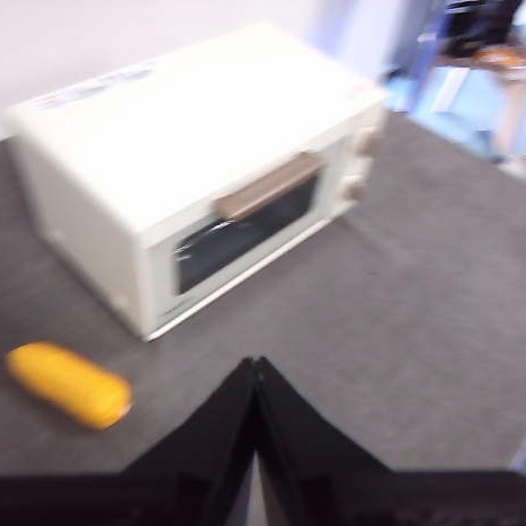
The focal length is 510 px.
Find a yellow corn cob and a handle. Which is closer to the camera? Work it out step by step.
Yellow corn cob: pixel (54, 372), depth ≈ 50.2 cm
Handle: pixel (237, 205), depth ≈ 45.5 cm
Depths: 45.5 < 50.2
Closer: handle
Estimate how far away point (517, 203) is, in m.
0.812
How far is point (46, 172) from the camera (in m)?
0.492
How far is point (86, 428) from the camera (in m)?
0.507
